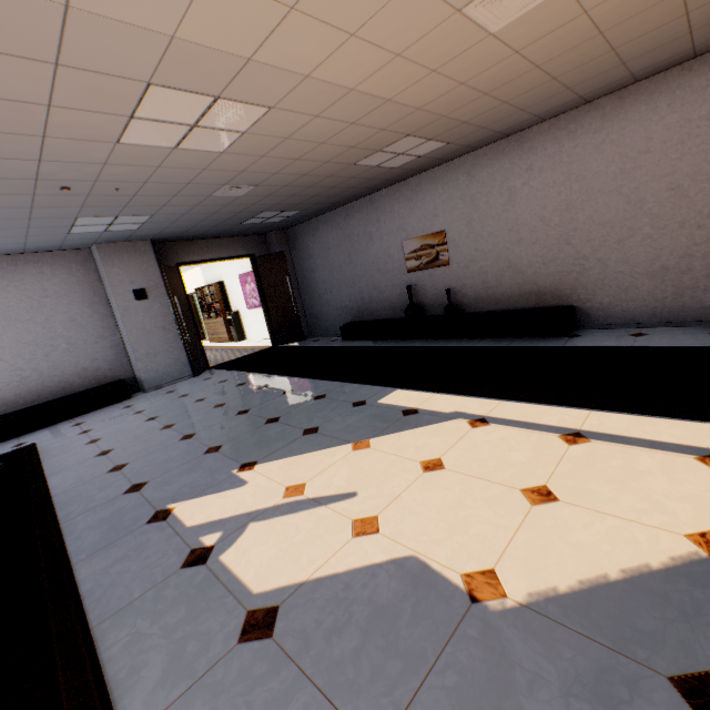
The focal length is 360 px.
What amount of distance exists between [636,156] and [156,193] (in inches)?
240

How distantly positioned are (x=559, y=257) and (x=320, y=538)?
5.25 metres

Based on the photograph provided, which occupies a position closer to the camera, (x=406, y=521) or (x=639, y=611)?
(x=639, y=611)

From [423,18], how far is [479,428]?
9.86ft

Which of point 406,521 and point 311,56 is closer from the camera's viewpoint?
point 406,521

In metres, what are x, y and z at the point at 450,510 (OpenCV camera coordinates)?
(0.58, 0.94, 2.15)

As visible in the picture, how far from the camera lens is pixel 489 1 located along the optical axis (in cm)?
230

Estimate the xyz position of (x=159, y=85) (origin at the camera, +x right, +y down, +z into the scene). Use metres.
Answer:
(-1.36, -1.87, 2.46)

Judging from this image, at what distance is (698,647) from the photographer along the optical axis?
1.24 metres

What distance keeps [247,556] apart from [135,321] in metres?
6.60

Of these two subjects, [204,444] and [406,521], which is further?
[204,444]

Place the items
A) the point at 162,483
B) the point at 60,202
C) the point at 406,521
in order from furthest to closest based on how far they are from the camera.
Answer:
the point at 60,202 → the point at 162,483 → the point at 406,521

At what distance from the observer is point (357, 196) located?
7336 millimetres

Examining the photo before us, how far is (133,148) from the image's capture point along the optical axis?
328 centimetres

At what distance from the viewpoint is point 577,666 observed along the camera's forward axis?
1258mm

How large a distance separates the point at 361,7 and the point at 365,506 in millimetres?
3092

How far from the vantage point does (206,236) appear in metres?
8.26

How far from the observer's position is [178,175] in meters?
4.17

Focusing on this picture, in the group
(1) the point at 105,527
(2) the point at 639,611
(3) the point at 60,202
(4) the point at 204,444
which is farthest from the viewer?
(3) the point at 60,202

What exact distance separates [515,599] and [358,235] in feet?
24.2

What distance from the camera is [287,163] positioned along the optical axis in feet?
14.9

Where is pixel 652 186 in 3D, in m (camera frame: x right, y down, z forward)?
(3.70, -2.09, 4.41)

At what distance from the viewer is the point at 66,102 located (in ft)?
7.99
